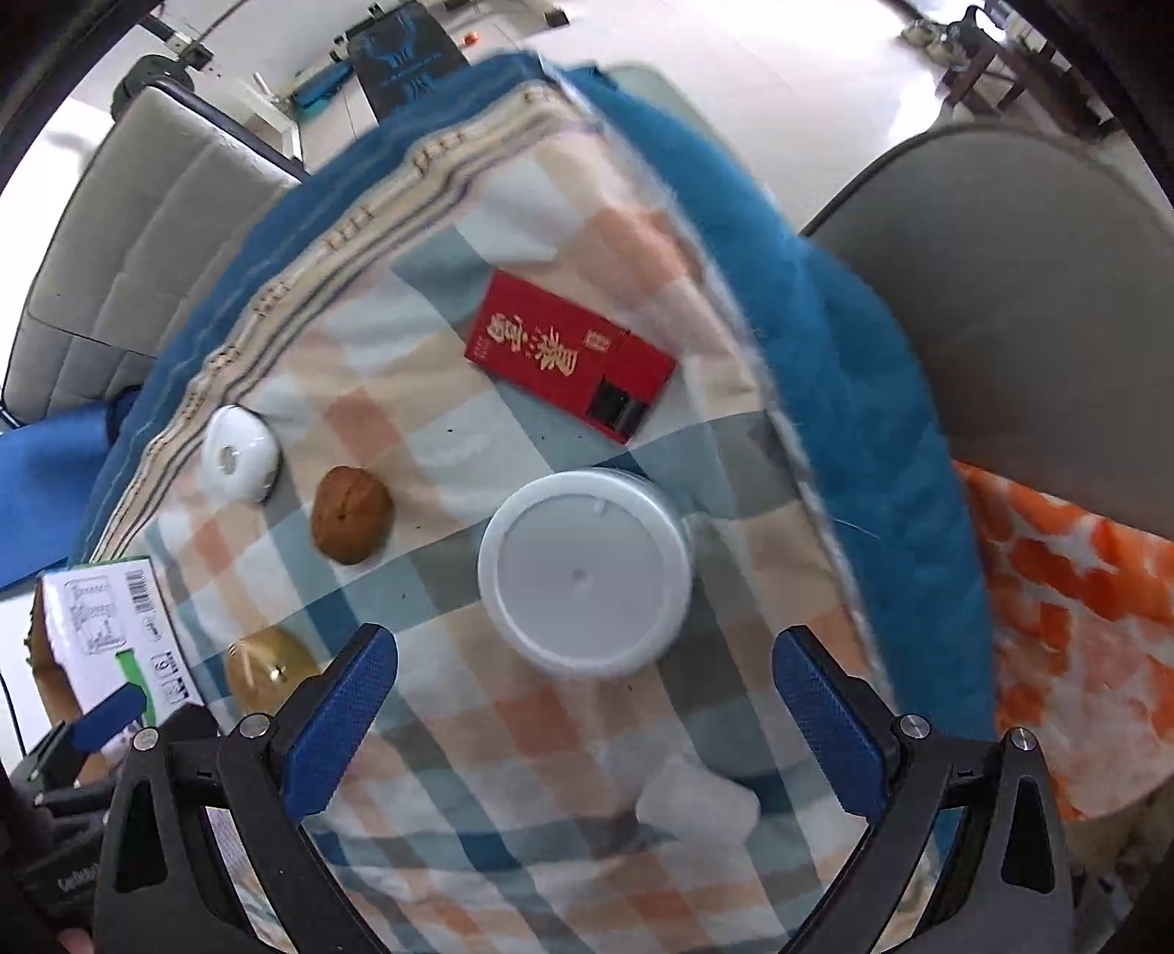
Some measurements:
**Taking the camera as the origin, where is the red packet? Express it as x, y, z in inches along x forward, y left, z up.**
(5.2, 0.3, 1.8)

**pos of the brown nut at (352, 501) relative to cam, x forward, y left, z up, in inches**
(6.4, 3.6, 0.0)

